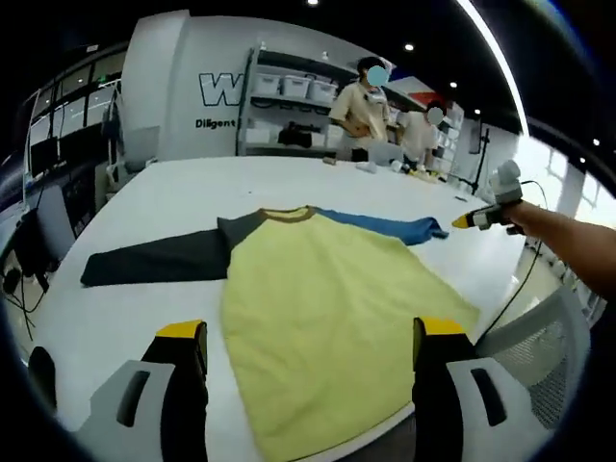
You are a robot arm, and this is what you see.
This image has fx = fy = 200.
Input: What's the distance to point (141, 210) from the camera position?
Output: 0.381 meters or so.
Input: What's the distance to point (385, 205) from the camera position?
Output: 0.642 meters or so.
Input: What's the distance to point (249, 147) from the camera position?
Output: 2.122 meters or so.
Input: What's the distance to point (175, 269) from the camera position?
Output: 0.252 meters or so.
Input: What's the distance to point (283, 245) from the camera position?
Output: 0.348 meters or so.
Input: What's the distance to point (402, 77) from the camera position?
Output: 2.932 meters or so.
